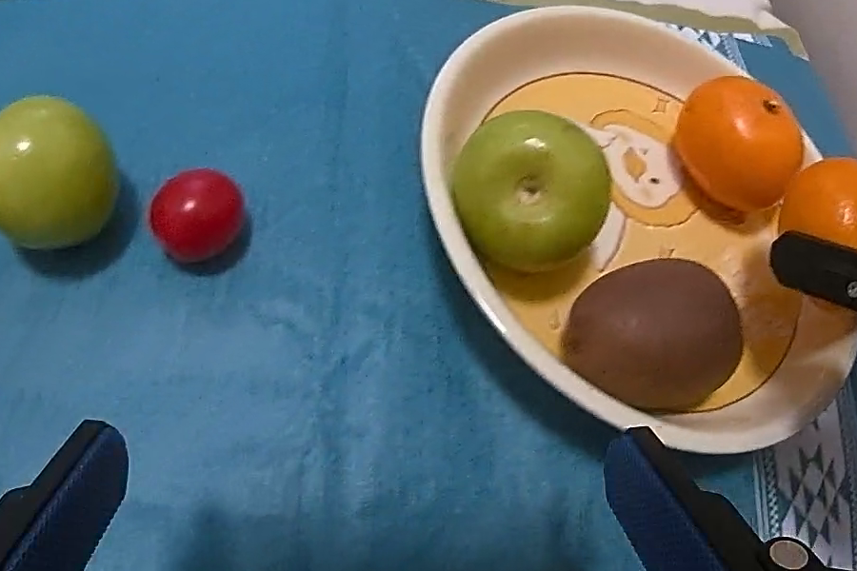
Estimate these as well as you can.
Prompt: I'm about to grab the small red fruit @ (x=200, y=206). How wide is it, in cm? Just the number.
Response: 3.2

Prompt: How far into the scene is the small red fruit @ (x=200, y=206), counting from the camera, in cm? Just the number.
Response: 18.5

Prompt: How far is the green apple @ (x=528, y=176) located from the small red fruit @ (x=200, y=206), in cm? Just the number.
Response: 10.3

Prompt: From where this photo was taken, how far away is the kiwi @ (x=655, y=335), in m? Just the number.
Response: 0.157

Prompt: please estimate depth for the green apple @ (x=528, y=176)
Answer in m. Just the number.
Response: 0.168

